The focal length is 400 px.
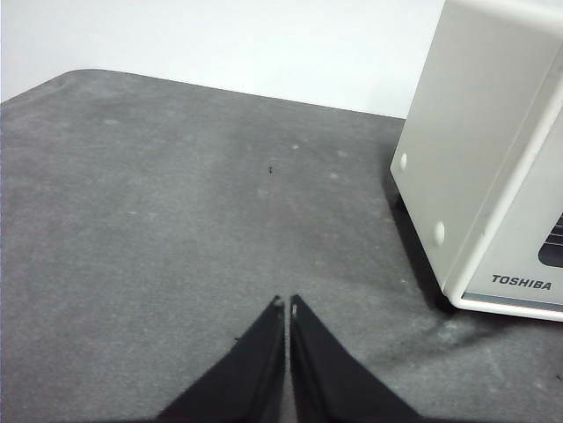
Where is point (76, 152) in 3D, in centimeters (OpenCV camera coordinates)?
(-22.5, -6.3, 42.7)

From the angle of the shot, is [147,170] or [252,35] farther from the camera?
[252,35]

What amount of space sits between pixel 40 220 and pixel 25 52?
49.1cm

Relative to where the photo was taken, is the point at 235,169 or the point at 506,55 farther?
the point at 235,169

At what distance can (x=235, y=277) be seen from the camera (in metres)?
0.303

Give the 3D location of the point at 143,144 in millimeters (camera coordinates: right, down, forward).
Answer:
(-169, -78, 468)

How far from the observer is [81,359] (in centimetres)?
22.7

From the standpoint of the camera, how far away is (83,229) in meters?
0.322

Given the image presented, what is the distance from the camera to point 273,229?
14.30 inches

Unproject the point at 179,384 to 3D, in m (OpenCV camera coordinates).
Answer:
(-0.060, 0.096, 0.224)

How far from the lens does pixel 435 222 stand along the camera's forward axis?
312 millimetres

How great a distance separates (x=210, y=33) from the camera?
0.642m

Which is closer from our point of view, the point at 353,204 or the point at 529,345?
the point at 529,345

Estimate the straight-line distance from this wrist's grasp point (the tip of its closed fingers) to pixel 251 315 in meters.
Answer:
0.158

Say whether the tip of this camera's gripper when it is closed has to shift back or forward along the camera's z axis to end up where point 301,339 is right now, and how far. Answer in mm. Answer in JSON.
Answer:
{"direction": "back", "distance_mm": 32}

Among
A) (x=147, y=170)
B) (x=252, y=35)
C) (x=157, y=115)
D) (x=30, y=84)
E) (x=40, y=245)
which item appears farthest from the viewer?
(x=30, y=84)

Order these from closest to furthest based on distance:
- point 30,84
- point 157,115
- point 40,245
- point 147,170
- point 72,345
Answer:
point 72,345, point 40,245, point 147,170, point 157,115, point 30,84

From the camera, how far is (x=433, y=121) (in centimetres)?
34.6

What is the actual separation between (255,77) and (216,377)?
65.7 centimetres

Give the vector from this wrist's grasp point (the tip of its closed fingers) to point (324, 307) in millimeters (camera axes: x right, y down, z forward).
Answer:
(25, 40, 168)

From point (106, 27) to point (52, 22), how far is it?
0.282 ft

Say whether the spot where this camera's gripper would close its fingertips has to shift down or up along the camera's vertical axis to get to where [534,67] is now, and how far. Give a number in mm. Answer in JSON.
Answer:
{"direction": "up", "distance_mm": 106}

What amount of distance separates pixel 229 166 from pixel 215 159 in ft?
0.067

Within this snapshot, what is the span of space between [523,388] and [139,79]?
662 mm

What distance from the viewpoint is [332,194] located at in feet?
1.435

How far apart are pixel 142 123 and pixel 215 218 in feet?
0.752

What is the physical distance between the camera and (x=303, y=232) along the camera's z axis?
0.368m
